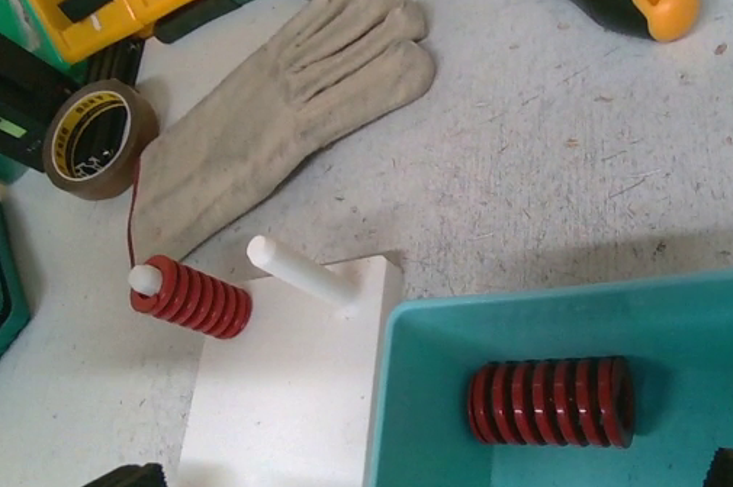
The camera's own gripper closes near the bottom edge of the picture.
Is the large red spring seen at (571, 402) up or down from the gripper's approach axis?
down
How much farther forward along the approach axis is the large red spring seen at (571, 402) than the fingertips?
7.8 cm
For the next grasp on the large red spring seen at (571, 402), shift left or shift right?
right
